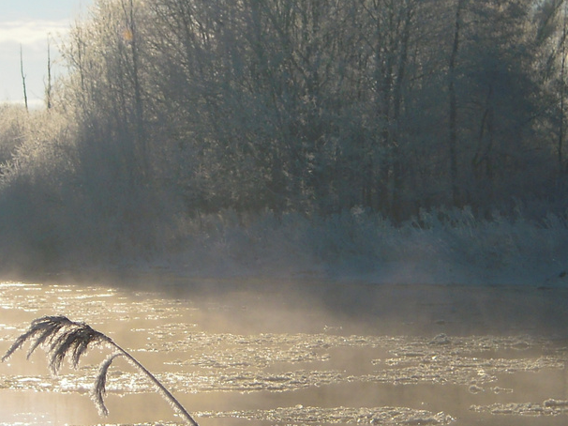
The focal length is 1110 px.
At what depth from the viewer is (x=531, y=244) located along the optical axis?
23.0 meters

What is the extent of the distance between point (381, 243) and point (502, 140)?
8385mm

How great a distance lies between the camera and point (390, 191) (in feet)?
98.7

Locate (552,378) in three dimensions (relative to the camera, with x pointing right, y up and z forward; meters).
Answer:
(2.58, -1.61, 10.98)

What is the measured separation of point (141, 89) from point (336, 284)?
32.0 feet

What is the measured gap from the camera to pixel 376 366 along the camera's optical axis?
1173 centimetres

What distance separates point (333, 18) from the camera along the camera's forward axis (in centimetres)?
2835

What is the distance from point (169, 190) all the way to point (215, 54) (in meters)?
3.81

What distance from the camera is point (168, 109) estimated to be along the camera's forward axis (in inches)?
1180

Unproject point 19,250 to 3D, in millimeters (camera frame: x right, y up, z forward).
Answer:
(-7917, -1093, 32567)

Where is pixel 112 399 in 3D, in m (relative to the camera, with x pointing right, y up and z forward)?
(-1.62, -1.76, 10.31)

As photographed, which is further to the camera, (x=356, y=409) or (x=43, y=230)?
(x=43, y=230)

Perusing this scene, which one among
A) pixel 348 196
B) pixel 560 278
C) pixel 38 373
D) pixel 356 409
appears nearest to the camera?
pixel 356 409

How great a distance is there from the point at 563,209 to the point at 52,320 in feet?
86.2

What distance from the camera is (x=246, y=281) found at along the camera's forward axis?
2547 centimetres

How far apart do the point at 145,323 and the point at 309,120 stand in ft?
43.0

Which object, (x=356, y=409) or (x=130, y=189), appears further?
(x=130, y=189)

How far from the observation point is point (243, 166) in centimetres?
2871

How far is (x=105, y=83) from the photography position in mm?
31272

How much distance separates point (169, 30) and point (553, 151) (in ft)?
39.9

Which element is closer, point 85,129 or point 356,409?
point 356,409

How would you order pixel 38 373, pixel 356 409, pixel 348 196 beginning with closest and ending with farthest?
pixel 356 409 → pixel 38 373 → pixel 348 196

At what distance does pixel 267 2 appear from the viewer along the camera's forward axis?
28.2 m
